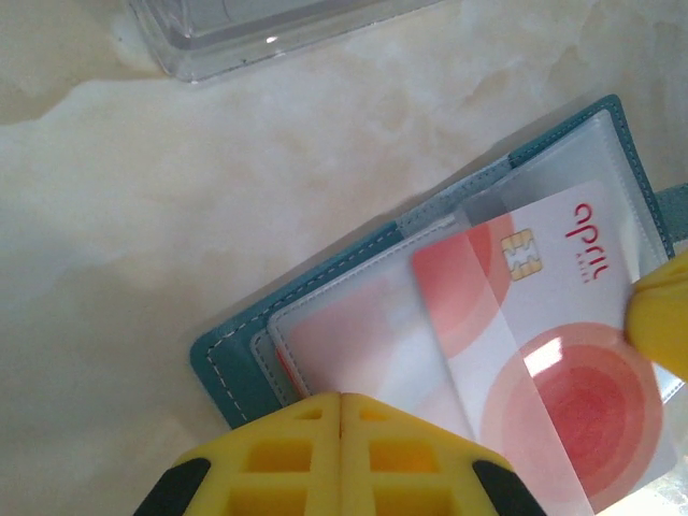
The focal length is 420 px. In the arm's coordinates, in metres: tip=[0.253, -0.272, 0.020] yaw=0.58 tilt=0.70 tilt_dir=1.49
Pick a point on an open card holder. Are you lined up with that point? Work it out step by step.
Open card holder: pixel (231, 360)
Spot straight below the gripper: (325, 407)
Offset right in the image ~ -0.023 m
Offset up in the image ~ 0.013 m
Image right, in the arm's axes = (cos(yaw), sin(yaw)) = (cos(0.58), sin(0.58)) = (0.836, 0.548)
Image up, in the arm's axes = (-sin(yaw), cos(yaw)) = (-0.548, 0.836)
Move = offset right * image right + offset up * image up = -0.023 * (0.836, 0.548) + 0.013 * (-0.548, 0.836) = (-0.026, -0.002) m
New position = tip + move = (0.253, -0.272) + (-0.026, -0.002) = (0.227, -0.274) m
Distance to move = sqrt((-0.026)**2 + (-0.002)**2) = 0.026 m
Lined up (within 0.02 m)? 0.026 >= 0.02, so no
